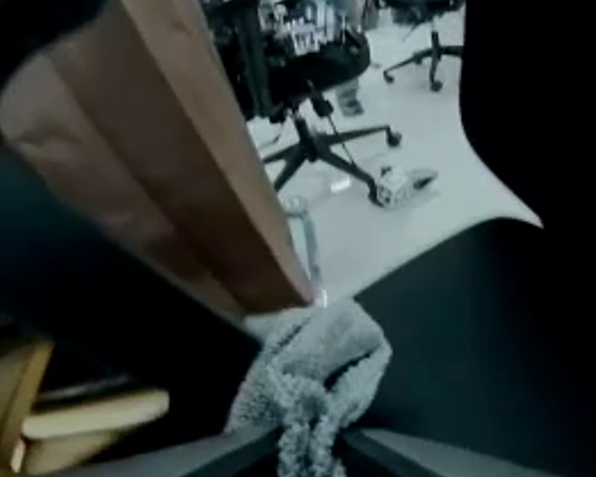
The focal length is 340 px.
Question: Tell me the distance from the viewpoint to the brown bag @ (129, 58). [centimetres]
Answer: 35.3 centimetres

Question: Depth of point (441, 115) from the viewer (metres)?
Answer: 1.502 metres

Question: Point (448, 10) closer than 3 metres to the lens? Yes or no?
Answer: yes

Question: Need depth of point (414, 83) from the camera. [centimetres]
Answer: 186.0 centimetres

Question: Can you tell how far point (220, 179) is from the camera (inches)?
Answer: 18.2 inches

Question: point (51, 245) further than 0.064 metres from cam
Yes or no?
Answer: yes

